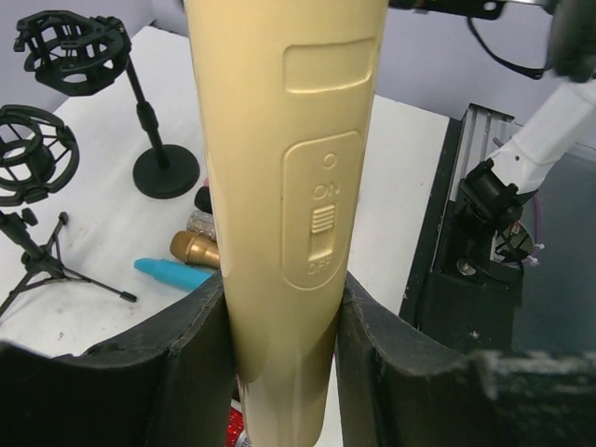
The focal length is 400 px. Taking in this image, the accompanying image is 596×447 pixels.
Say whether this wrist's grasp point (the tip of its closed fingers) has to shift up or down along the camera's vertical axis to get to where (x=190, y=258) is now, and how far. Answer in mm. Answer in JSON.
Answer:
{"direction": "down", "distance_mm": 31}

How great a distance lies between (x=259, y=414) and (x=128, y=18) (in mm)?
954

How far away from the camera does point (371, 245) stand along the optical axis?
64.3 cm

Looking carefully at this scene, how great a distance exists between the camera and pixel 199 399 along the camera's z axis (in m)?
0.086

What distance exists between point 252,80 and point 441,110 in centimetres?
88.0

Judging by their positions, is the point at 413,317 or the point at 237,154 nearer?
the point at 237,154

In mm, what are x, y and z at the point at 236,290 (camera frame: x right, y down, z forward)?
(-15, 16, 97)

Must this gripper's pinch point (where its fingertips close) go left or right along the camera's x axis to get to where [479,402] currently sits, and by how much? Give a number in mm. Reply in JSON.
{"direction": "right", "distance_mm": 19}

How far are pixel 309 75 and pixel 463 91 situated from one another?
84.5cm

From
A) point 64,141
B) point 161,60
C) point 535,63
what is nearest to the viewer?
point 64,141

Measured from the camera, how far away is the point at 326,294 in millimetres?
98

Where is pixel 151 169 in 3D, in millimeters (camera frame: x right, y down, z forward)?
(-245, -90, 676)

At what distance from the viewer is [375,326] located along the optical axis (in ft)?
0.286

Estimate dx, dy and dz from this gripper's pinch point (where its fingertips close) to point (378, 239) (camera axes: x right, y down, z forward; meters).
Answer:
(0.134, 0.008, 0.500)

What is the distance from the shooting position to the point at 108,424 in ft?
0.174

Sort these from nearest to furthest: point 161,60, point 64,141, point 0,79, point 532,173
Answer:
point 64,141 → point 532,173 → point 0,79 → point 161,60

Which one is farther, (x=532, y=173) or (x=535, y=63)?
(x=535, y=63)

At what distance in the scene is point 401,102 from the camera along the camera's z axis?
826 millimetres

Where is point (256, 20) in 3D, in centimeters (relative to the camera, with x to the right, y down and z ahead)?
(-0.6, -3.1, 6.1)

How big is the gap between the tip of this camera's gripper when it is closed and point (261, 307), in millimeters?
52

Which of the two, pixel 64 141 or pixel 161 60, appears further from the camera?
pixel 161 60

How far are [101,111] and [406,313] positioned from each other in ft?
2.147

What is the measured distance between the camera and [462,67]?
76.4 cm

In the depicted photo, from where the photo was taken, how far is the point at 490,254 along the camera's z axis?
0.637 m

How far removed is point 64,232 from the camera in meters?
0.620

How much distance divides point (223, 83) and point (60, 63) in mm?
478

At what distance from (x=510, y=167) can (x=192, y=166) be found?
19.17 inches
